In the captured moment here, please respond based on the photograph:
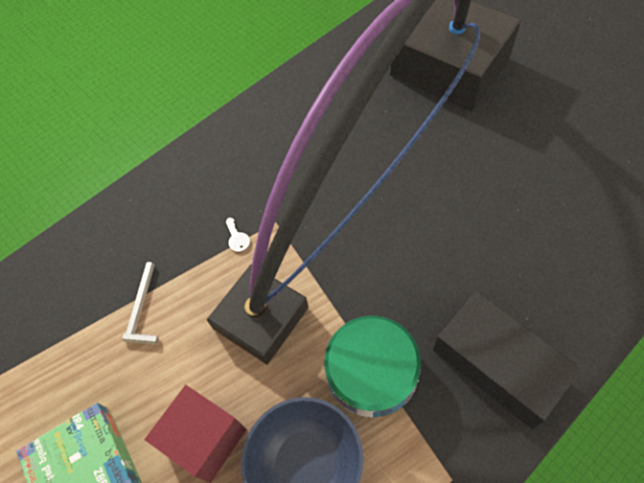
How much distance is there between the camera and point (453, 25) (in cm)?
62.9

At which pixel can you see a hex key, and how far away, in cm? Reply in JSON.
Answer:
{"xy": [137, 311], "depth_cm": 55.8}

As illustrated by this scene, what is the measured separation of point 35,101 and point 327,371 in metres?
1.868

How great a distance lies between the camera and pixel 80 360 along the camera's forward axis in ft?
1.791

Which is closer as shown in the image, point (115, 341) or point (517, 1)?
point (115, 341)

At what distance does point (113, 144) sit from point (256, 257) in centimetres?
155.4

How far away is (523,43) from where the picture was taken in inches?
27.77

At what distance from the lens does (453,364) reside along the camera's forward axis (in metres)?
0.512

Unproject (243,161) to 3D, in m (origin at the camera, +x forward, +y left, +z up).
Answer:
(0.646, 0.088, 0.091)

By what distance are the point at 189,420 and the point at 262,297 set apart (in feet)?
0.372

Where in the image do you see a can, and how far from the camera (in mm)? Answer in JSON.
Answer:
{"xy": [372, 366], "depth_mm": 487}

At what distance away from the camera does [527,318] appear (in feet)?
1.753

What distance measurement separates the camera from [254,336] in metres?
0.513

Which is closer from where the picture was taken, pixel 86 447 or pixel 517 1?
pixel 86 447

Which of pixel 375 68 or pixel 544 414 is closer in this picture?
pixel 375 68

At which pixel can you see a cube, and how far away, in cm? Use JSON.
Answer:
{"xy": [195, 434], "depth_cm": 45.5}

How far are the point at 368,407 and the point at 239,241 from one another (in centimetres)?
22.2

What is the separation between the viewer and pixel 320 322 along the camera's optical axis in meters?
0.547

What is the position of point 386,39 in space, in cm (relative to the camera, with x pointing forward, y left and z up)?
(39.7, -4.6, 14.3)

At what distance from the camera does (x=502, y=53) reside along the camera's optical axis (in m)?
0.642
